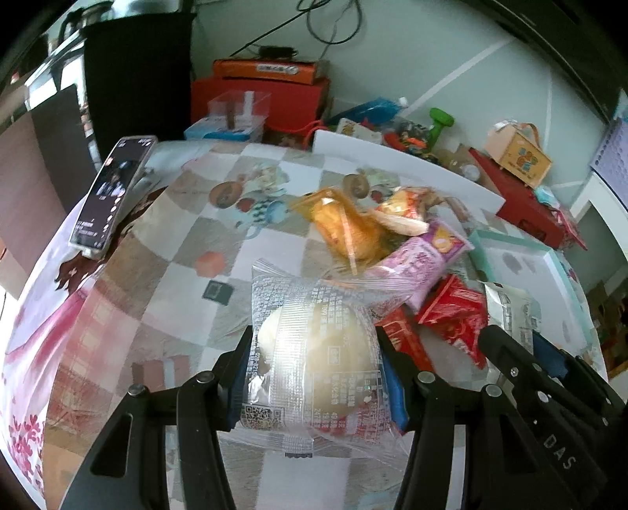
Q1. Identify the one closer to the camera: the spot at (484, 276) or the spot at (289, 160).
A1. The spot at (484, 276) is in front.

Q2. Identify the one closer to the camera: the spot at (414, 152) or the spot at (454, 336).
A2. The spot at (454, 336) is in front.

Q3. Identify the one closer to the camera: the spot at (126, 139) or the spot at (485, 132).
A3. The spot at (126, 139) is in front.

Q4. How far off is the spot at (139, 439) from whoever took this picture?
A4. 4.3 cm or so.

